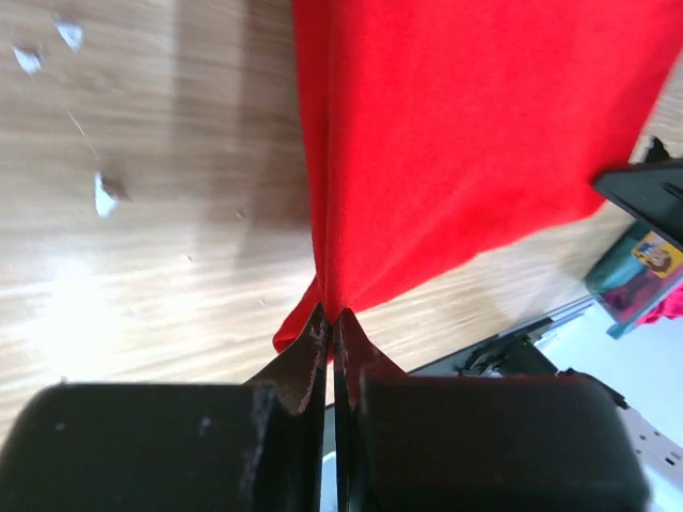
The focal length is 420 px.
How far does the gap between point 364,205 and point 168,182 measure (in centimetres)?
7.4

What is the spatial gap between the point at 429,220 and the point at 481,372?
40.5 cm

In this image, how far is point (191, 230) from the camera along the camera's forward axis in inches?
5.93

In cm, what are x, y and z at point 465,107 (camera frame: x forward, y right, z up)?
(17.4, 5.1, 6.3)

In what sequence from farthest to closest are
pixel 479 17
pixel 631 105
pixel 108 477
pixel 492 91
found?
pixel 631 105
pixel 492 91
pixel 479 17
pixel 108 477

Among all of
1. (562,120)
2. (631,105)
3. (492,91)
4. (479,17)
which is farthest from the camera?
(631,105)

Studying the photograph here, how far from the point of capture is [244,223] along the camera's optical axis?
16.3cm

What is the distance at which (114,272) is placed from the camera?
14.4 cm

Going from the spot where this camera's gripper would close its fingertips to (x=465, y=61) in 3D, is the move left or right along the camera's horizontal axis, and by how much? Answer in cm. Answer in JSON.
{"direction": "right", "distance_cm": 5.0}

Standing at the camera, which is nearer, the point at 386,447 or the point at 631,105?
the point at 386,447

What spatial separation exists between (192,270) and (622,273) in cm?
56.8

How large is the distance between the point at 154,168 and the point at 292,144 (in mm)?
47

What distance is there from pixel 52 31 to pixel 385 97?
9.7cm

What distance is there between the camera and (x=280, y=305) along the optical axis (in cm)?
21.5

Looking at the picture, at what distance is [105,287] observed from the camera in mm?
146

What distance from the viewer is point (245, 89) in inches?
4.94

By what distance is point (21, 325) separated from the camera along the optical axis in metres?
0.138

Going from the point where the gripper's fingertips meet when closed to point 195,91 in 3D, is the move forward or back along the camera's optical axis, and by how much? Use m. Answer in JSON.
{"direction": "back", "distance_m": 0.032}

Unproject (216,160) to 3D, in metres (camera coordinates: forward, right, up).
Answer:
(0.137, -0.041, 0.032)

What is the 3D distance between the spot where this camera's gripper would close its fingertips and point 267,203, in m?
0.049

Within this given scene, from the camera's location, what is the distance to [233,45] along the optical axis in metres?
0.115

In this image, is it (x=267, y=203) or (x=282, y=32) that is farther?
(x=267, y=203)

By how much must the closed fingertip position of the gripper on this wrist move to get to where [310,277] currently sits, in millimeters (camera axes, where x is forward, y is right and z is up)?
(63, -13, 8)

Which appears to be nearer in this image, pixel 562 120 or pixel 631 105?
pixel 562 120

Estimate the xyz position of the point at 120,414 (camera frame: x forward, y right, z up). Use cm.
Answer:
(3.2, -1.7, -1.2)

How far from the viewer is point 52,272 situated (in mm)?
131

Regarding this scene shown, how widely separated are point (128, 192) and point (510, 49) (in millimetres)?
152
